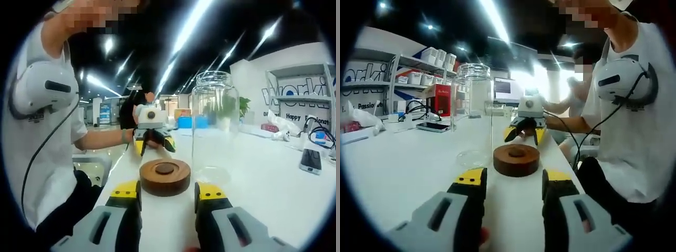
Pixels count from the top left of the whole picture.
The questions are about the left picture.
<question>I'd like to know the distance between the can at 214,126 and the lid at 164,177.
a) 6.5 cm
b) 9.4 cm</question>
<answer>b)</answer>
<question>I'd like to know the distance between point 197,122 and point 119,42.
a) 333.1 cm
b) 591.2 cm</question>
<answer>a)</answer>
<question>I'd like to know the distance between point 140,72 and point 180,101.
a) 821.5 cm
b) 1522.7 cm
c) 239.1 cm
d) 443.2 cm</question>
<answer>c)</answer>
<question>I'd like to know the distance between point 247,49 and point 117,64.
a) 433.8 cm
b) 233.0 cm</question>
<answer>a)</answer>
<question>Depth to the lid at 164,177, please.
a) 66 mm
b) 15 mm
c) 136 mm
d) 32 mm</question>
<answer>c)</answer>
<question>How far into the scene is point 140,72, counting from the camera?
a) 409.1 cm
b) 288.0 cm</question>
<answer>a)</answer>
